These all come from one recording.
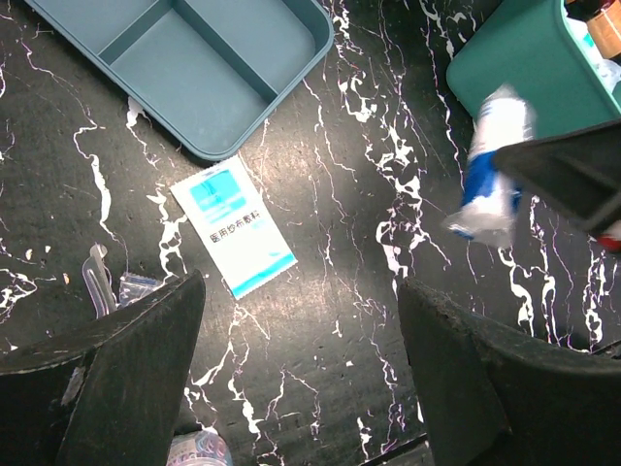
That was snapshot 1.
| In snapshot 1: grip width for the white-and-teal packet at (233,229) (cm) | 5.9 |
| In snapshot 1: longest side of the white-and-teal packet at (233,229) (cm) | 10.3 |
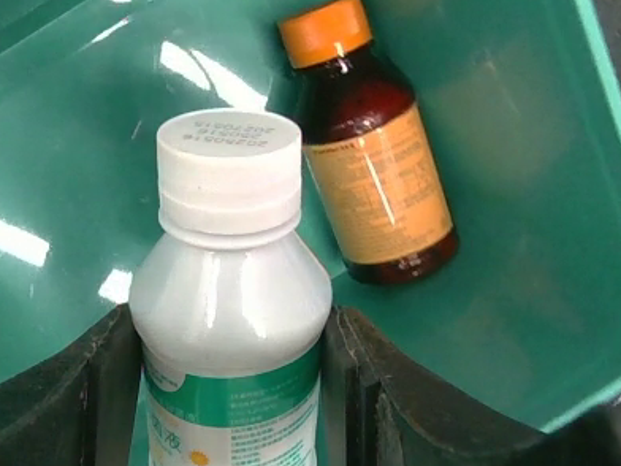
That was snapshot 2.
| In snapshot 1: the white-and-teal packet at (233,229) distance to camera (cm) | 30.4 |
